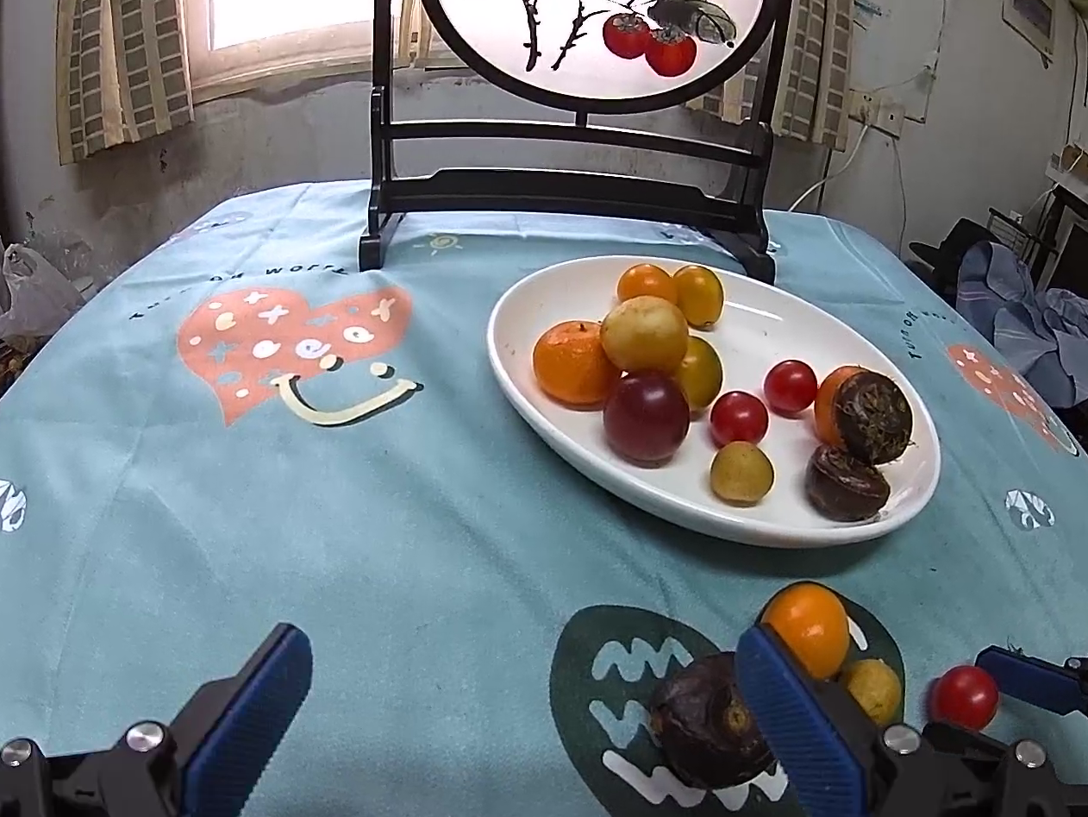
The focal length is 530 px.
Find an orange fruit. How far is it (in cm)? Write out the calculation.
Position in the image: (572, 366)
Edge pixels: (557, 325), (591, 406)
Apparent size = sqrt((591 - 557)**2 + (406 - 325)**2) = 88 px
Real size ~ 4.2 cm
Distance from the camera = focal length * real size / apparent size = 530 * 4.2 / 88 = 25.3 cm
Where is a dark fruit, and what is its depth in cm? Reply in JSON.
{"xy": [705, 728], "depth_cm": 13.5}
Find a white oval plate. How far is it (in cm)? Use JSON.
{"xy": [768, 327], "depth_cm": 33.3}
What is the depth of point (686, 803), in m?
0.136
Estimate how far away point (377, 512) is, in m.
0.207
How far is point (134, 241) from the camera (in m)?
0.906
